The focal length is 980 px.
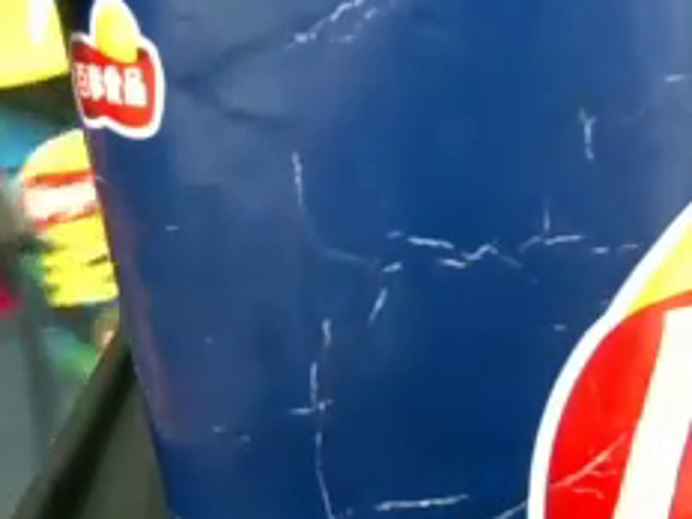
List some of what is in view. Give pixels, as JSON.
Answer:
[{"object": "dark blue chip can", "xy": [395, 296]}]

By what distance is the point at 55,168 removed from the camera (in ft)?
0.975

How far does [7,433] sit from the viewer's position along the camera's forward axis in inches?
17.49

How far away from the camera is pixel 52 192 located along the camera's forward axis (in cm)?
30.2

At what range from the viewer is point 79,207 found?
30.4 centimetres

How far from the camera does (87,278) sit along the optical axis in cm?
32.2
